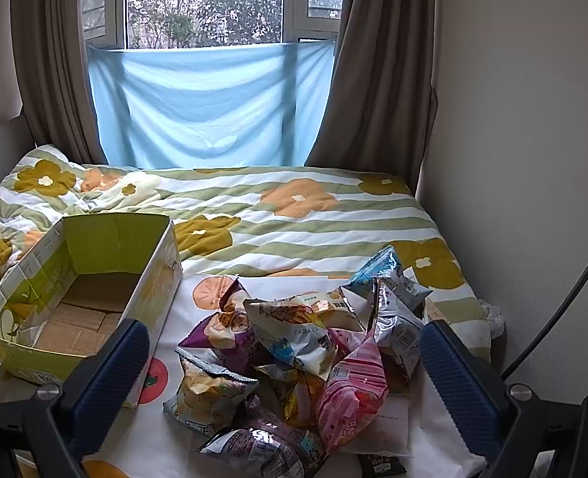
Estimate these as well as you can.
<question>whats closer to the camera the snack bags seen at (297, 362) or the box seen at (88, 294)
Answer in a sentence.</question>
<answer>Comparing the snack bags seen at (297, 362) and the box seen at (88, 294), the smaller distance from the camera belongs to the snack bags.</answer>
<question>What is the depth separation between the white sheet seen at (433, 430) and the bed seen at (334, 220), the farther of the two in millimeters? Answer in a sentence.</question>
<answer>How much farther the bed seen at (334, 220) is than the white sheet seen at (433, 430) from the camera: 782 millimeters.</answer>
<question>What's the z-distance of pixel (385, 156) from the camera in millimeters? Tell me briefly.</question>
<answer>Pixel (385, 156) appears at a camera distance of 1520 millimeters.</answer>
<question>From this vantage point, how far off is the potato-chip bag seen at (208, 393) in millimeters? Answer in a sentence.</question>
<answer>By my estimate, the potato-chip bag seen at (208, 393) is 308 millimeters from the camera.</answer>
